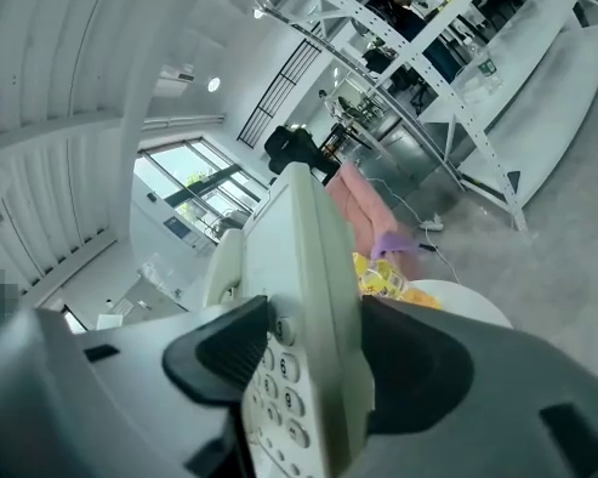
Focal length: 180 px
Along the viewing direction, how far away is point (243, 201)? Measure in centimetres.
approximately 513.4 cm
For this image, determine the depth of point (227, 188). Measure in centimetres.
approximately 509.3 cm
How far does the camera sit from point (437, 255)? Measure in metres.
approximately 1.004 m
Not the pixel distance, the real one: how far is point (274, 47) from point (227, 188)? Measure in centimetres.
approximately 497.3 cm
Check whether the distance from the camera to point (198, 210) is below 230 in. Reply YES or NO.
YES
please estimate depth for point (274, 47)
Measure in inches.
approximately 158.6 in
